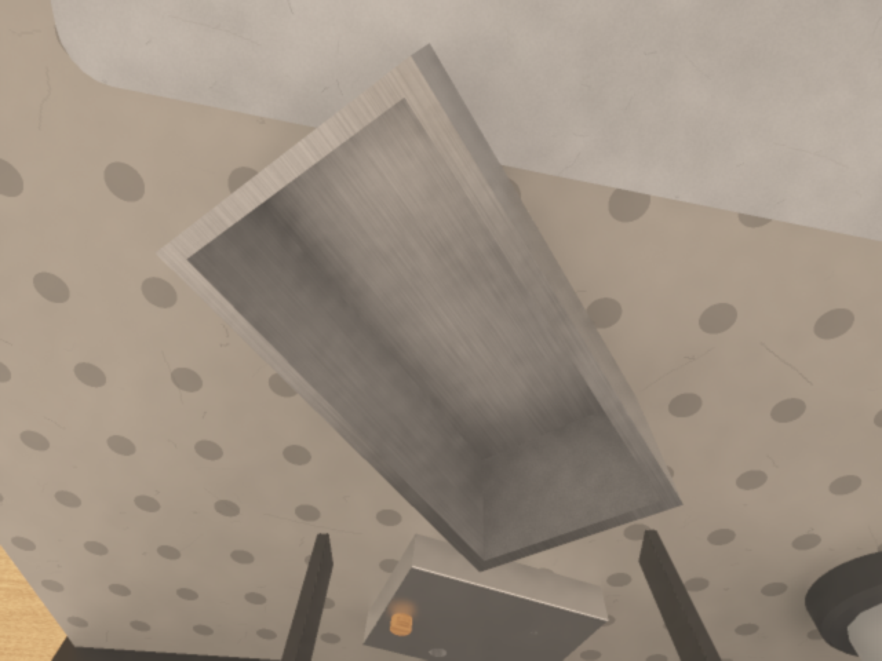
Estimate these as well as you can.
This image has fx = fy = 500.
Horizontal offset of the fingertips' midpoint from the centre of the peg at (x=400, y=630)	21.6 centimetres
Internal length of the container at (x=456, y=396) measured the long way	16.7 centimetres
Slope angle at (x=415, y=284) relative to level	0 deg
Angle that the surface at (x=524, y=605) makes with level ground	2 deg
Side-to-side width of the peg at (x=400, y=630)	1.4 centimetres
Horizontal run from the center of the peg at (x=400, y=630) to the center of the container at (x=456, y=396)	22.5 centimetres
